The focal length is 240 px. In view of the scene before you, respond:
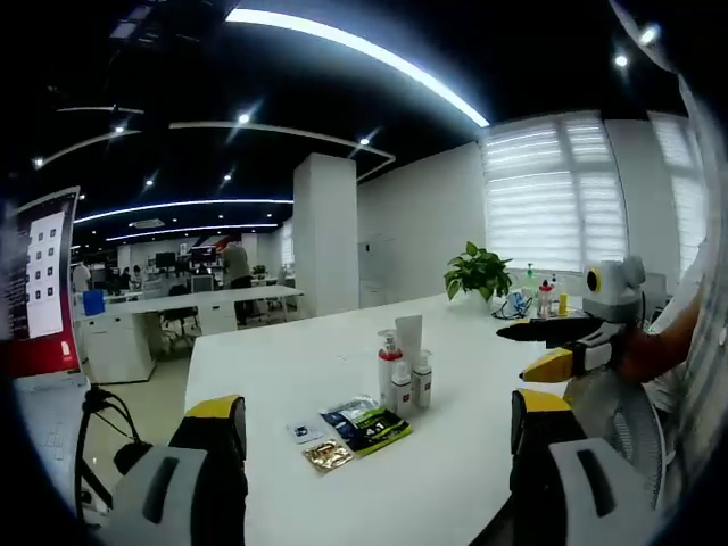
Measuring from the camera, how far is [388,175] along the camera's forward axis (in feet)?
12.165

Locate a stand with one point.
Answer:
[40,284]

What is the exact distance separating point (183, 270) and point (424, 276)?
480.4 cm

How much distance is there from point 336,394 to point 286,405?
0.118m

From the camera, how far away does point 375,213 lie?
397.9 centimetres

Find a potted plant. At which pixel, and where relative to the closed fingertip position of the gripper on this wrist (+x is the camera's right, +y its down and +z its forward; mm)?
(478, 271), offset (515, -136, 998)

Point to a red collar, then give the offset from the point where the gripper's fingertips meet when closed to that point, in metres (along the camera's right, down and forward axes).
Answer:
[389,360], offset (0.028, 0.077, 0.292)

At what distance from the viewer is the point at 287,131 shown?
2.237m

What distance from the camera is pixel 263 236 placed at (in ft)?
19.281

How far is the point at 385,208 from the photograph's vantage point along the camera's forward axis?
12.494 feet

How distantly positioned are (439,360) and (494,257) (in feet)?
2.429

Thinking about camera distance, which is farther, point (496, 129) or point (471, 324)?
point (496, 129)

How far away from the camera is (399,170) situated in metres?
3.492

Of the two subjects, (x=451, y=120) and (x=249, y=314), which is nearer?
(x=451, y=120)

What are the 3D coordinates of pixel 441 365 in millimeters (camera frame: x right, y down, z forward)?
(185, 214, 627)

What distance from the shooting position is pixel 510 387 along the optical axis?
46.2cm

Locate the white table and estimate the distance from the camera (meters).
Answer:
[296,364], 0.667 meters

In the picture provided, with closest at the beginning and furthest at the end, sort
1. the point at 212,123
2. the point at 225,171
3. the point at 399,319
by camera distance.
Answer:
1. the point at 399,319
2. the point at 212,123
3. the point at 225,171

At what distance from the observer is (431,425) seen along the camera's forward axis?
0.374 metres

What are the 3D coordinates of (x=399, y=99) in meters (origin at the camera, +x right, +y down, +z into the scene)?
(0.268, -2.072, 2.031)

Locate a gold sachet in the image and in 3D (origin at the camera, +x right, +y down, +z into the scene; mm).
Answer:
(328, 455), at (-74, 262, 306)

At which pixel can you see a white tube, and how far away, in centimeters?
(410, 338), 44.9 centimeters

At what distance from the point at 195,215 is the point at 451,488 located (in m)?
6.802
